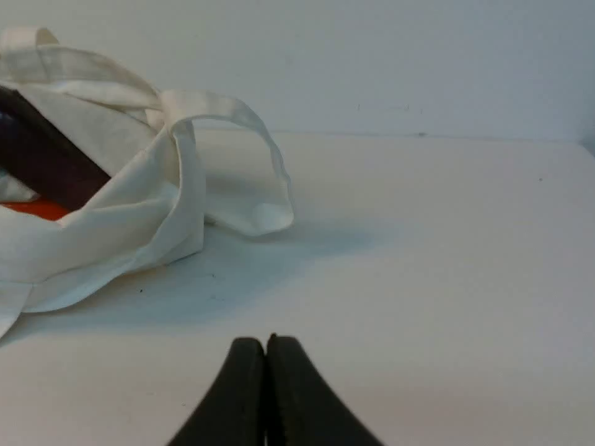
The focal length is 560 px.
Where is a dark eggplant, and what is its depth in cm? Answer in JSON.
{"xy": [10, 132], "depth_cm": 37.2}
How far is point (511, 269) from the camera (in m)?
0.418
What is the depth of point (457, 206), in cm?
50.0
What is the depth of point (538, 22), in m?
0.557
